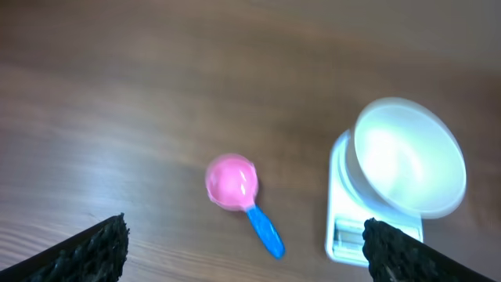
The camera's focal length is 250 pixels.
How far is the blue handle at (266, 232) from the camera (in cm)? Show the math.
Physical size: about 8.1 cm
Opposite edges: (251, 208), (281, 256)
Apparent size = sqrt((281 - 251)^2 + (256 - 208)^2) = 57 px
Depth = focal length * physical size / apparent size = 250 * 8.1 / 57 = 35.5 cm
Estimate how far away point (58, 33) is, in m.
0.456
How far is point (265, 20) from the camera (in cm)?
54.8
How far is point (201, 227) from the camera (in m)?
0.366
